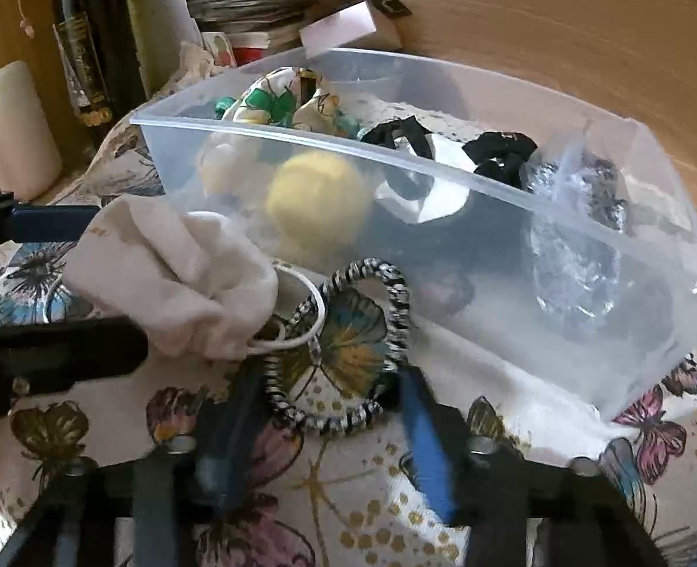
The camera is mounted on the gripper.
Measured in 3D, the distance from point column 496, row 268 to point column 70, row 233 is 188 mm.
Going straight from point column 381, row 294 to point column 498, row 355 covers 52 mm.
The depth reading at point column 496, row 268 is 105 mm.
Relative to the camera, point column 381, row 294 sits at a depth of 137 mm.
